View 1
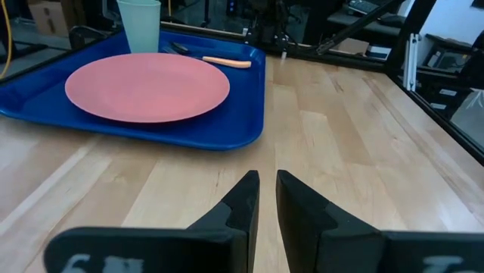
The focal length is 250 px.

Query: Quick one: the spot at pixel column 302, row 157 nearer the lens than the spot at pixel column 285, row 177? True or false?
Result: false
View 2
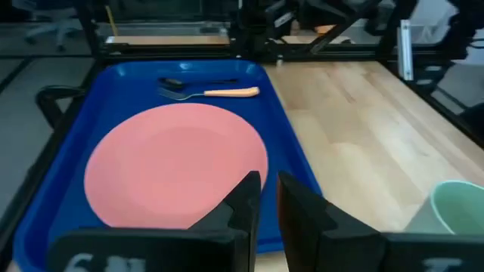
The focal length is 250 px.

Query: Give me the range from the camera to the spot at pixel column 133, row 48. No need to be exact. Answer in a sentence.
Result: The depth is 25 inches.
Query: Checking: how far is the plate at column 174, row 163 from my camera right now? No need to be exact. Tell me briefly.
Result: 15 inches, roughly.
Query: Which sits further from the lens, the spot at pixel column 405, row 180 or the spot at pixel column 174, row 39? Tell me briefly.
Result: The spot at pixel column 174, row 39, I'd say.
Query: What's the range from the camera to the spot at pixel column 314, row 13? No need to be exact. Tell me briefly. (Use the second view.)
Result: About 17 inches from the camera.
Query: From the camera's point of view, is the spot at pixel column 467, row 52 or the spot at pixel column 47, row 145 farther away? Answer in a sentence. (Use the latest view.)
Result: The more distant is the spot at pixel column 467, row 52.
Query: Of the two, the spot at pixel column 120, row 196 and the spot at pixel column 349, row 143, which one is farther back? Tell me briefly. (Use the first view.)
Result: Farther: the spot at pixel column 349, row 143
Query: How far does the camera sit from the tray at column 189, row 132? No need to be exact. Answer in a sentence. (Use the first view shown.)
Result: The depth is 14 inches.
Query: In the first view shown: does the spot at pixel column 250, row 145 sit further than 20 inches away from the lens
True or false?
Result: false
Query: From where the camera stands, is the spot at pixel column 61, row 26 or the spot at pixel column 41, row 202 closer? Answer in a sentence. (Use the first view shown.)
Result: Pretty sure it's the spot at pixel column 41, row 202.
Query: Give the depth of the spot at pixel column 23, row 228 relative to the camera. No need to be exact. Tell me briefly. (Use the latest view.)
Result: 11 inches from the camera.
